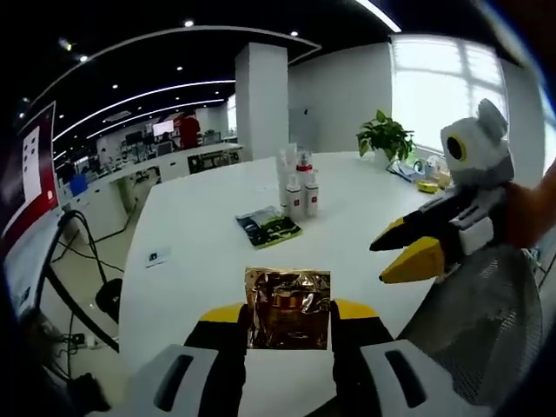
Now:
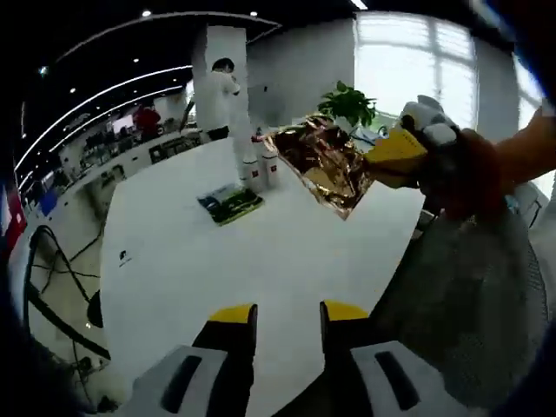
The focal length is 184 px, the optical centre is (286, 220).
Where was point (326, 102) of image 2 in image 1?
[364, 133]
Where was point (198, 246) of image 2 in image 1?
[233, 265]
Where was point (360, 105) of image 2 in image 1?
[398, 137]
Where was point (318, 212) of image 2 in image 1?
[353, 247]
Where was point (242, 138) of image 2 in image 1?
[286, 165]
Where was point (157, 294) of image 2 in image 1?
[186, 304]
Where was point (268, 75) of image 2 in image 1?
[309, 97]
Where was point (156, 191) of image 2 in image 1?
[193, 202]
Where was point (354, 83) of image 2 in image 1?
[392, 111]
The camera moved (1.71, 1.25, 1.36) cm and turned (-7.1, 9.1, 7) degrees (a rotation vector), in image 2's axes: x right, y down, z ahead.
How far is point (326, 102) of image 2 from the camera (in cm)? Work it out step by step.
In image 1: (364, 133)
Lens distortion: too large to triangulate
Estimated depth ~ 100.3 cm
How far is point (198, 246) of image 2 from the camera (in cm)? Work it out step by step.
In image 1: (233, 265)
Lens distortion: too large to triangulate
Estimated depth ~ 30.1 cm
